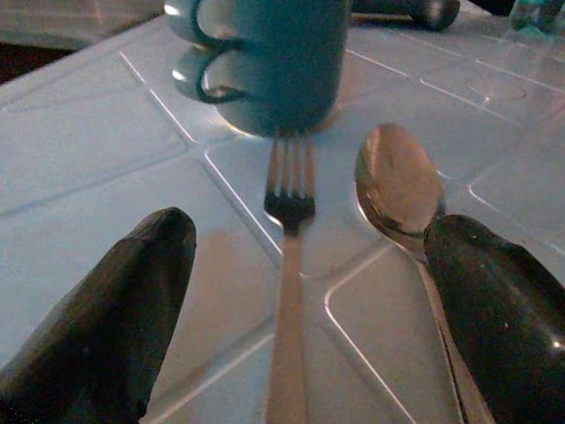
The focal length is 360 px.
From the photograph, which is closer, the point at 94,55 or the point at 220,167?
the point at 220,167

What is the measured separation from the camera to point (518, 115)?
250 millimetres

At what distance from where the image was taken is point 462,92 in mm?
277

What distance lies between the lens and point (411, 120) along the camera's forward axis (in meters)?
0.230

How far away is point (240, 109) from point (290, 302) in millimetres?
112

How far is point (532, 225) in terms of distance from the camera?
0.507 ft

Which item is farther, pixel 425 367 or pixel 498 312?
pixel 425 367

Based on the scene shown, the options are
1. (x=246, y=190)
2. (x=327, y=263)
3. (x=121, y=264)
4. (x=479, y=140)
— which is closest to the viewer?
(x=121, y=264)

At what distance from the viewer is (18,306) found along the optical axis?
0.350ft

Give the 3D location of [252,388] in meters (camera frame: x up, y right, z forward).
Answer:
(-0.047, -0.007, 0.092)

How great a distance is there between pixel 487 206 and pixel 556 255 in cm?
3.3

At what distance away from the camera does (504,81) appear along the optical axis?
0.302m

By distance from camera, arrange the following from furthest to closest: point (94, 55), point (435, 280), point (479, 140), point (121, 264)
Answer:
point (94, 55), point (479, 140), point (435, 280), point (121, 264)

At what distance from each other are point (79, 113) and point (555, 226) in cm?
25.7

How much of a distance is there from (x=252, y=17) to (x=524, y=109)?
21.7cm

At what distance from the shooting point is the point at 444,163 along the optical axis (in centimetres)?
18.9

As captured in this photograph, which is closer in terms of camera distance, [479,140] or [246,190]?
[246,190]

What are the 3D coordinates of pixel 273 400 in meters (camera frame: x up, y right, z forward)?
(-0.049, -0.002, 0.090)

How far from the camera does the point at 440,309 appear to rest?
114 mm

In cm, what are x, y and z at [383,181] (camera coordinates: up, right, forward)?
(1.1, 4.5, 15.8)

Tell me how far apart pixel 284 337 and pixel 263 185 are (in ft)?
0.246

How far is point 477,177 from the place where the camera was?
18.1 cm

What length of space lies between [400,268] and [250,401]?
6.8 cm
